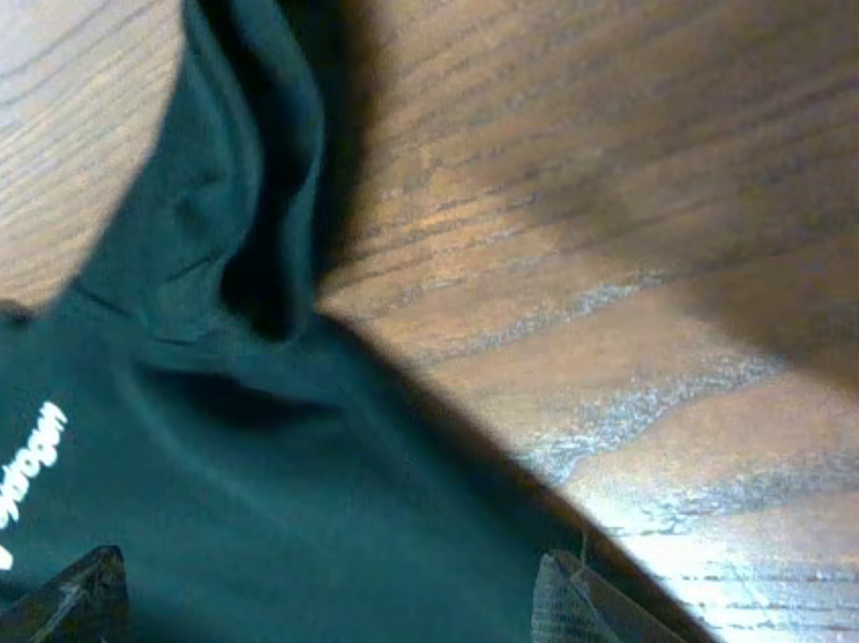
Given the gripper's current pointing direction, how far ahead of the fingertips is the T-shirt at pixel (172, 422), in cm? 12.6
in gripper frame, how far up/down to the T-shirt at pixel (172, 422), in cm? down 4.3
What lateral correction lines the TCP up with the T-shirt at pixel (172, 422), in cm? left 5.6
